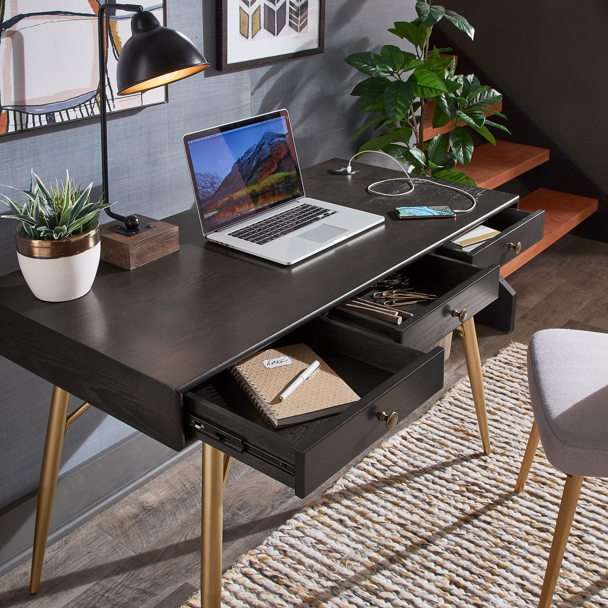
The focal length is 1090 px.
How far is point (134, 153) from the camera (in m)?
2.620
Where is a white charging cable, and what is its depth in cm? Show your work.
Position in the image: (408, 180)
Opposite edges: (348, 165), (476, 202)
Apparent size = √((476 − 348)² + (202 − 165)²) = 133 px
Physical size ≈ 35.6 cm
Depth = focal length × physical size ÷ apparent size = 1090 × 35.6 ÷ 133 = 291.8 cm
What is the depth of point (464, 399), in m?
3.315
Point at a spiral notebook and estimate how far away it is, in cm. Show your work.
Position in the image: (281, 374)
Opposite edges: (229, 370), (356, 400)
Apparent size = √((356 − 229)² + (400 − 370)²) = 130 px
Physical size ≈ 26.1 cm
Depth = focal length × physical size ÷ apparent size = 1090 × 26.1 ÷ 130 = 218.8 cm
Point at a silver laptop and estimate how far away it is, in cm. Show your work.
Position in the image: (262, 192)
Opposite edges: (187, 134), (333, 243)
Apparent size = √((333 − 187)² + (243 − 134)²) = 182 px
Physical size ≈ 43.0 cm
Depth = focal length × physical size ÷ apparent size = 1090 × 43.0 ÷ 182 = 257.5 cm
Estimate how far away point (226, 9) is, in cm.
269.2
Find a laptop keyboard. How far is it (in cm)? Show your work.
Position in the image: (282, 223)
Opposite edges: (229, 235), (335, 211)
Apparent size = √((335 − 229)² + (235 − 211)²) = 109 px
Physical size ≈ 25.7 cm
Depth = focal length × physical size ÷ apparent size = 1090 × 25.7 ÷ 109 = 257.0 cm
